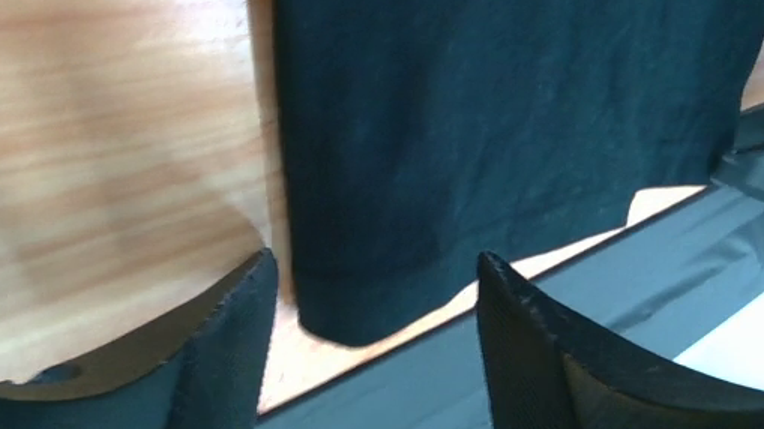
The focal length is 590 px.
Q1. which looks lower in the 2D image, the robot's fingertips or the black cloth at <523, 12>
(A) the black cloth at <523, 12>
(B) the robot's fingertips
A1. (B)

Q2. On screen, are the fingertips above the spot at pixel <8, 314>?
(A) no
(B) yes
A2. (B)

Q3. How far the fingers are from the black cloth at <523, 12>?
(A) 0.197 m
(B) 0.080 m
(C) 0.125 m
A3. (B)

